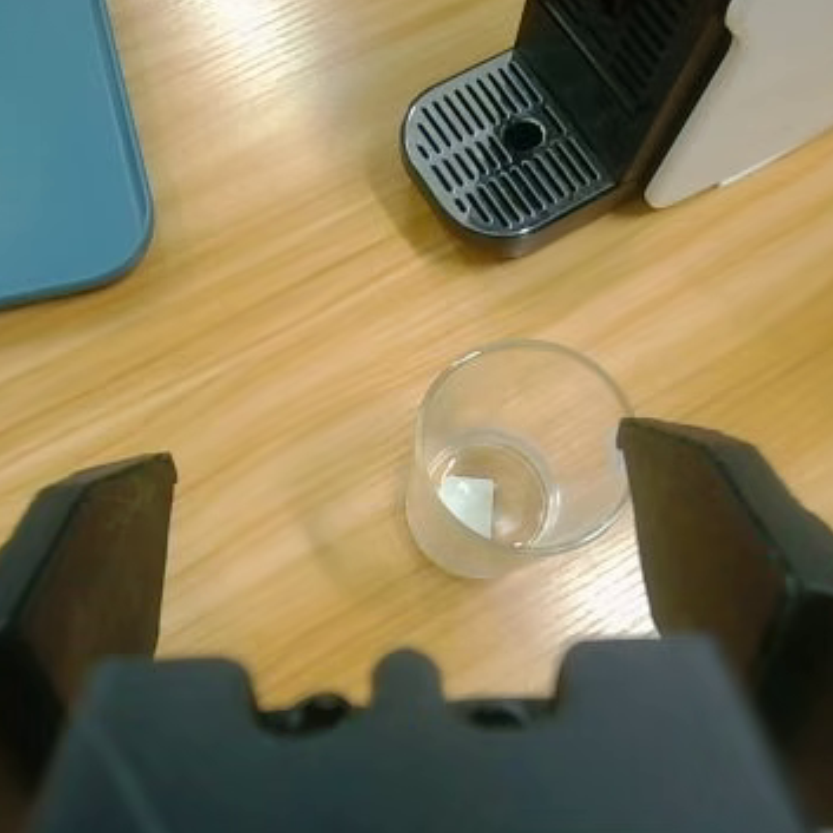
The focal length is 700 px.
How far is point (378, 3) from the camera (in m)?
0.35
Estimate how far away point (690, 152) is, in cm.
29.1
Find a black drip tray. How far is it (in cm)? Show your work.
Position in the image: (494, 152)
Edge pixels: (441, 82), (549, 226)
Apparent size = sqrt((549 - 441)^2 + (226 - 82)^2) = 180 px
True size: about 8.4 cm
Distance from the camera = focal length * true size / apparent size = 700 * 8.4 / 180 = 32.7 cm
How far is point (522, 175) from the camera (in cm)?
30.8
